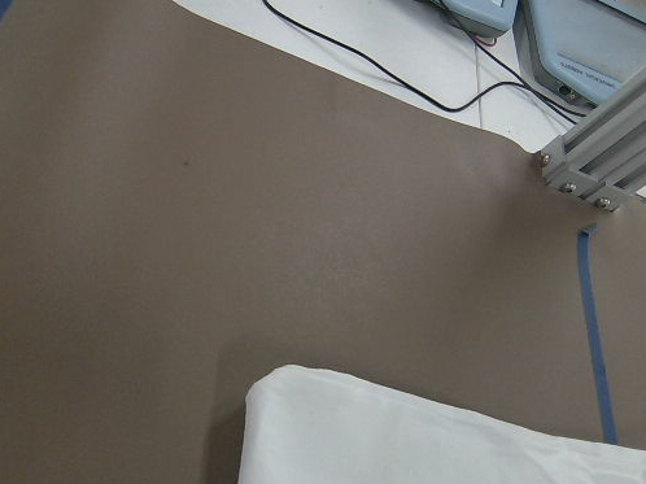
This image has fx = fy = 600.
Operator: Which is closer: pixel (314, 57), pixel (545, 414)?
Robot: pixel (545, 414)
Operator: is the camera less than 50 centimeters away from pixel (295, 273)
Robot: yes
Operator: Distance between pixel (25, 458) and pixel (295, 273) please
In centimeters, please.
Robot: 15.2 centimeters
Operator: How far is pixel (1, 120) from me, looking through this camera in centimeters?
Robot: 28.9 centimeters
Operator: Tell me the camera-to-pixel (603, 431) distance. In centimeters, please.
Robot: 36.0 centimeters
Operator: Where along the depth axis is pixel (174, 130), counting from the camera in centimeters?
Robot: 33.0 centimeters
